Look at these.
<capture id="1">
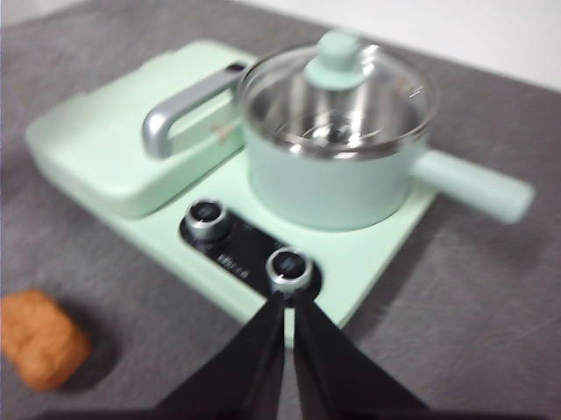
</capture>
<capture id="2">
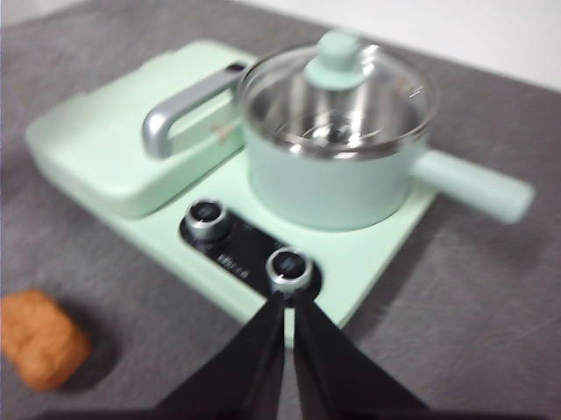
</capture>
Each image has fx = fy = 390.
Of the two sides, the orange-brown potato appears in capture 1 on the left.
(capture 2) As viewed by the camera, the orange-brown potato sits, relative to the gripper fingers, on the left.
